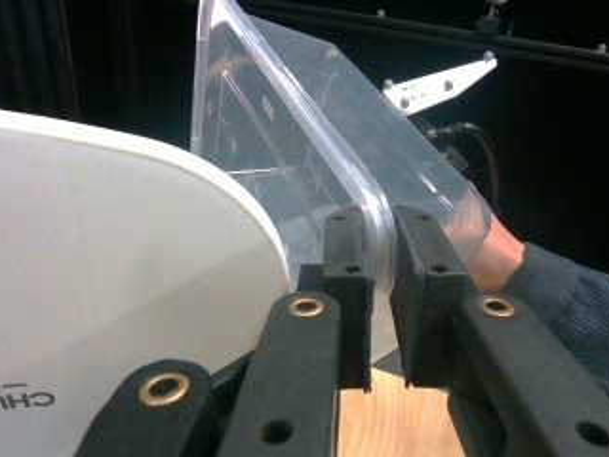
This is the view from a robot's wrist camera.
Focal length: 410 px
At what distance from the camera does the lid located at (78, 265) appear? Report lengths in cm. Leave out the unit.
10.3
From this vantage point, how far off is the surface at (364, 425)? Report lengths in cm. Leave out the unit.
46.6
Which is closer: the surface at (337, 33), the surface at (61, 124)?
surface at (61, 124)
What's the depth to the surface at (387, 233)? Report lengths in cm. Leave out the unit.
10.4
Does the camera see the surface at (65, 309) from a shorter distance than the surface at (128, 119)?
yes
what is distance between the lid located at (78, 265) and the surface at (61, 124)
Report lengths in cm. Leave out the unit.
3.3
